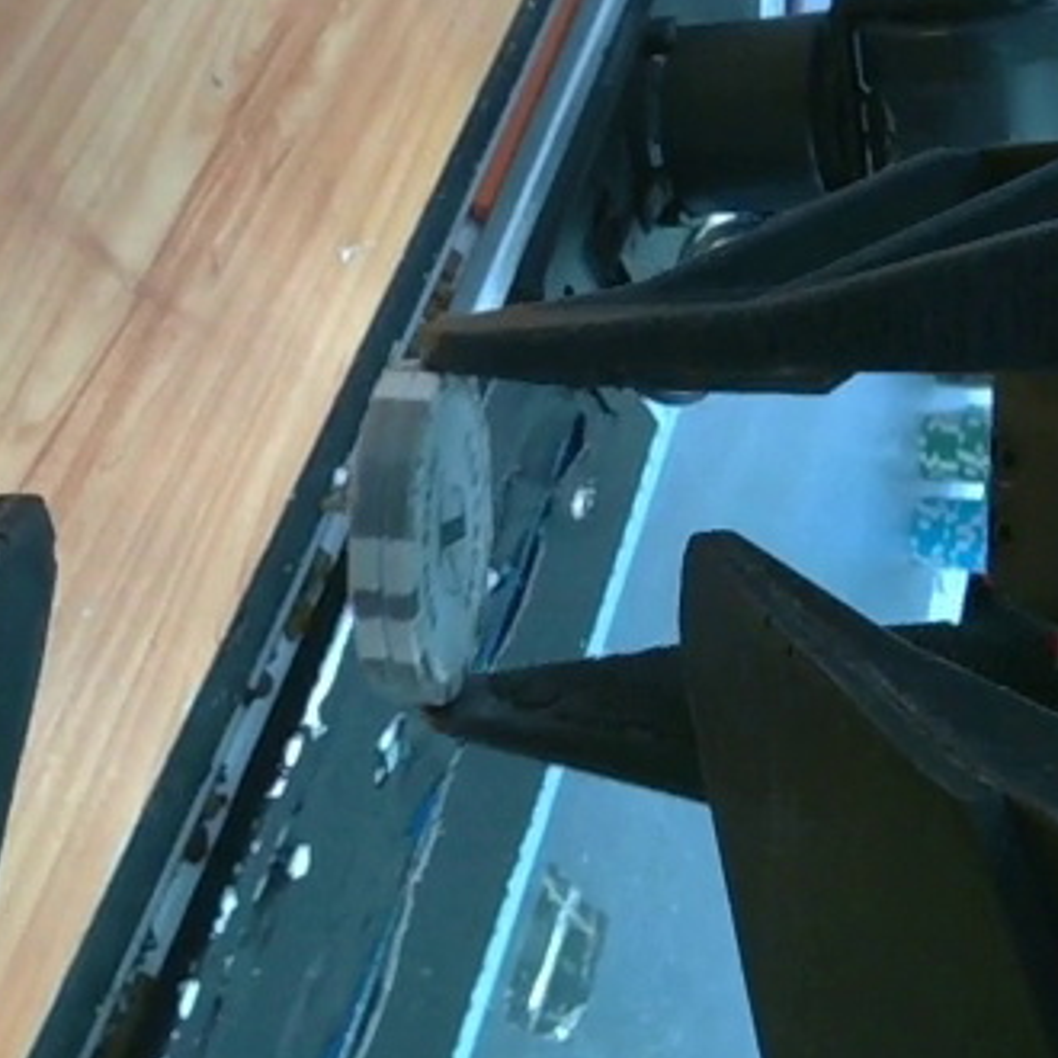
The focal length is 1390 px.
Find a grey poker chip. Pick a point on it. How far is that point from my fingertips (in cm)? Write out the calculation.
Where the fingertips would meet: at (361, 536), depth: about 14.9 cm
Grey poker chip: at (424, 460), depth: about 14.9 cm
Ahead = object depth - fingertip depth = 14.9 - 14.9 = 0.0 cm
Right of the fingertips: about 0.7 cm
Down from the fingertips: about -0.8 cm
Distance = sqrt(ahead^2 + right^2 + down^2) = sqrt(0.0^2 + 0.7^2 + (-0.8)^2) = 1.1 cm
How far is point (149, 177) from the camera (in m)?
0.282
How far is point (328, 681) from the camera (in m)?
0.339
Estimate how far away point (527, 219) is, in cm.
40.4
